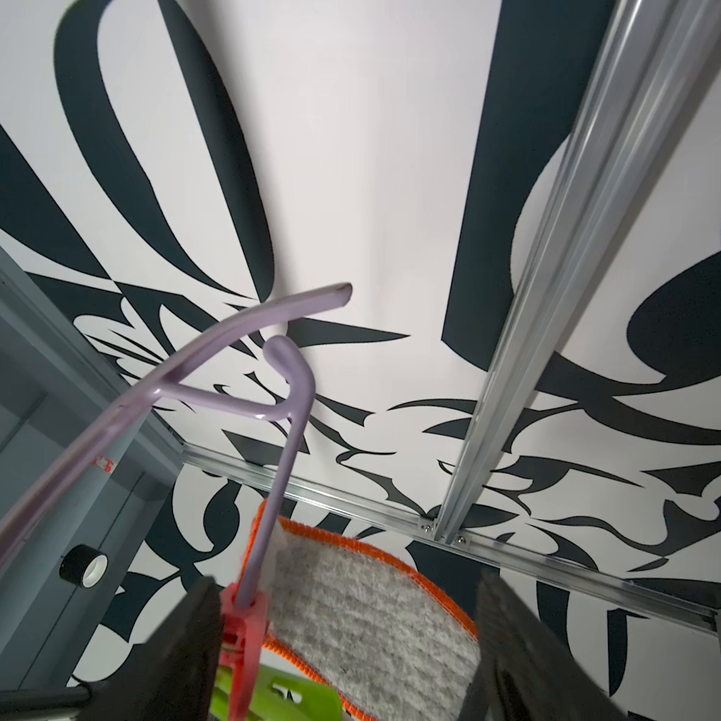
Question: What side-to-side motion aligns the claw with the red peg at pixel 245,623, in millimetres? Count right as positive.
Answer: -23

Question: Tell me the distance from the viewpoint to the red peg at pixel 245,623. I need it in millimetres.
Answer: 82

